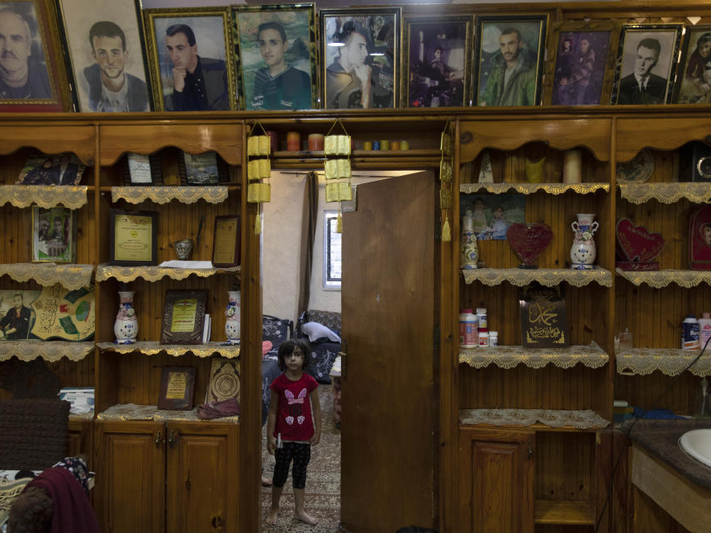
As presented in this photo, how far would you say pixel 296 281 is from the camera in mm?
6872

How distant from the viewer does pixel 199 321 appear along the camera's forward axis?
2882mm

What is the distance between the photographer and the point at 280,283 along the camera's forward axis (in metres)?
6.91

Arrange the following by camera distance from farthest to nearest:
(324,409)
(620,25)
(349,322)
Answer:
(324,409), (349,322), (620,25)

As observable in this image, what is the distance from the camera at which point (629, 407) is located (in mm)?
2749

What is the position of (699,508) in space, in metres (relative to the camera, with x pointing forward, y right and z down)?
(1.87, 1.23, 0.87)

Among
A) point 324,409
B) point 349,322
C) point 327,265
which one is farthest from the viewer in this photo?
point 327,265

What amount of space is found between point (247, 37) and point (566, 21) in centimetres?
166

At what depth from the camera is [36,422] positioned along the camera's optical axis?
2469 mm

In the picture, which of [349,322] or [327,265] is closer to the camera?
[349,322]

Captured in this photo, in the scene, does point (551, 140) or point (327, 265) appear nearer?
point (551, 140)

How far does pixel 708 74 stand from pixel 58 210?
11.7ft

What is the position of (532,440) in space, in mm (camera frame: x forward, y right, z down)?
(2556, 866, 852)

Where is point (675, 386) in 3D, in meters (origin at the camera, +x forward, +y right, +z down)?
(2.82, 1.74, 0.65)

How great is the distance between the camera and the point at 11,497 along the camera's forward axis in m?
1.98

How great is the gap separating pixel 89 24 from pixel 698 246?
3.39 meters

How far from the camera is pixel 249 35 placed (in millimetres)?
2685

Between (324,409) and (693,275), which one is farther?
(324,409)

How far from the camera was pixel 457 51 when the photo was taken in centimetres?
265

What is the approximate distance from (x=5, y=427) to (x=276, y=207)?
4.71 metres

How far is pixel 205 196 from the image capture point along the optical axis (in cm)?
273

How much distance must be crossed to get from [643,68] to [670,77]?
146 millimetres

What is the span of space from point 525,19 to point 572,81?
1.30 ft
